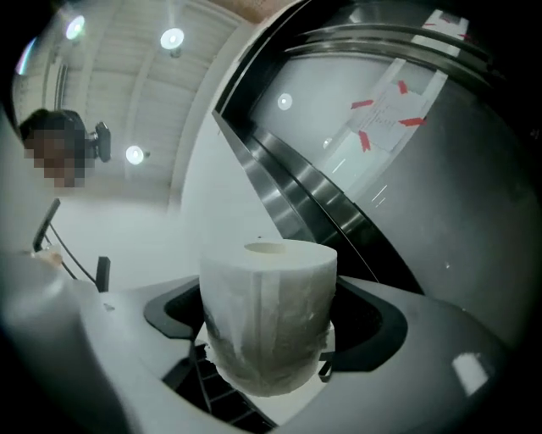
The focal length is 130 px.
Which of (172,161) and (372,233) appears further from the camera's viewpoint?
(172,161)

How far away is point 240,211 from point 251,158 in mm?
258

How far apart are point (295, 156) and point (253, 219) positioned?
1.259 ft

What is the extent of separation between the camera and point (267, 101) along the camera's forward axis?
0.85 m

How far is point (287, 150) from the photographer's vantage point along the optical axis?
2.148 feet

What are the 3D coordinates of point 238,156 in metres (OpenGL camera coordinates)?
(-0.157, 0.292, -0.583)

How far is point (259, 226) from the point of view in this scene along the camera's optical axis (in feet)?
1.62

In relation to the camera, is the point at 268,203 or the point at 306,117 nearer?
the point at 268,203

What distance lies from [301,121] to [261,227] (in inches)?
23.74

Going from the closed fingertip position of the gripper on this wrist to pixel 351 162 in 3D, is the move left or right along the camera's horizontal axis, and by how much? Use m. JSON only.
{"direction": "right", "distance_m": 0.312}

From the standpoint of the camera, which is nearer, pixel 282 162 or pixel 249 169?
pixel 249 169

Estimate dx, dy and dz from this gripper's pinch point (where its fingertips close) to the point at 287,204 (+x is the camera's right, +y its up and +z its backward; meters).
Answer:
(0.052, 0.084, -0.233)

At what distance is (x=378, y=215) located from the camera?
13.62 inches

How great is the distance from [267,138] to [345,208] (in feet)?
2.28

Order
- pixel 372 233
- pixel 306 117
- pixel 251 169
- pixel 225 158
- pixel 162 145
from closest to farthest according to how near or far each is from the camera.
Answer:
1. pixel 372 233
2. pixel 251 169
3. pixel 306 117
4. pixel 225 158
5. pixel 162 145

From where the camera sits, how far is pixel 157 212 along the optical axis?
3.08m

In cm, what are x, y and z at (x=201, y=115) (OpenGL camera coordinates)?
(-187.2, 274.2, -271.4)

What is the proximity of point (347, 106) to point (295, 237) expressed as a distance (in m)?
0.61

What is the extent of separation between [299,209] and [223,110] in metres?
1.31

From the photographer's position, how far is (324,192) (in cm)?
48.8

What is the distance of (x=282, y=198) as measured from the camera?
355mm

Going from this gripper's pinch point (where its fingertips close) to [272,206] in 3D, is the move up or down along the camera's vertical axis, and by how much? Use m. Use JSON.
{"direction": "up", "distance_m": 0.083}

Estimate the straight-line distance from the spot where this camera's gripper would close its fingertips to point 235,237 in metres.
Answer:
0.57

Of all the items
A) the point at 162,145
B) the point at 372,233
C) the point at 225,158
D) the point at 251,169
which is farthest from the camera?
the point at 162,145

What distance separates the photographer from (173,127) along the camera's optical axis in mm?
2815

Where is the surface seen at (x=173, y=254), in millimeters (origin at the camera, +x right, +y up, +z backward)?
(-2402, -950, -2644)

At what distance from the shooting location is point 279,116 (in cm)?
73.1
